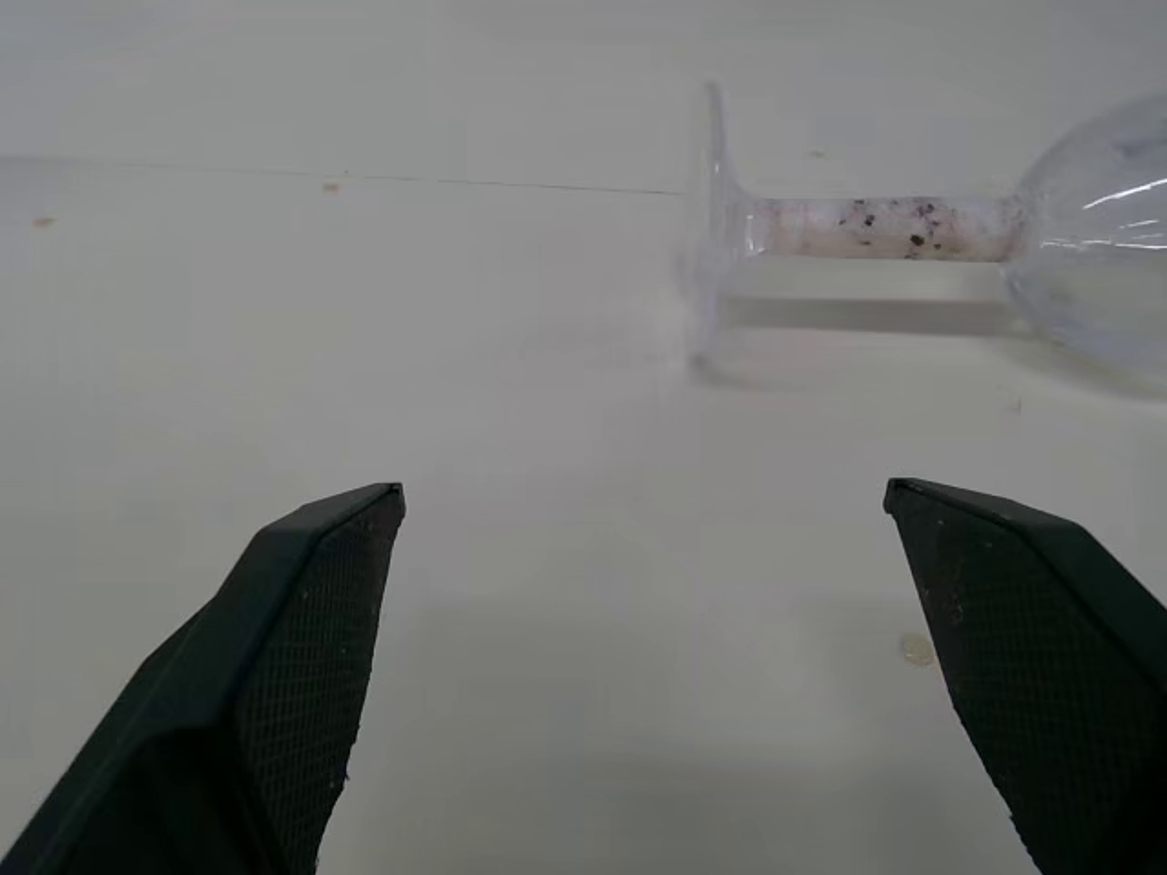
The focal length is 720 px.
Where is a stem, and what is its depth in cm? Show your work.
Position in the image: (918, 228)
Endpoints: (750, 229), (1020, 229)
Size in pixels = 1020 - 750 = 270 px
Actual size ≈ 6.7 cm
Distance = focal length × actual size / size in pixels = 720 × 6.7 / 270 = 17.9 cm
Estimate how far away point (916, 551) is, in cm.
9.7
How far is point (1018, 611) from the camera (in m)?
0.075
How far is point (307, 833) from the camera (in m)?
0.068
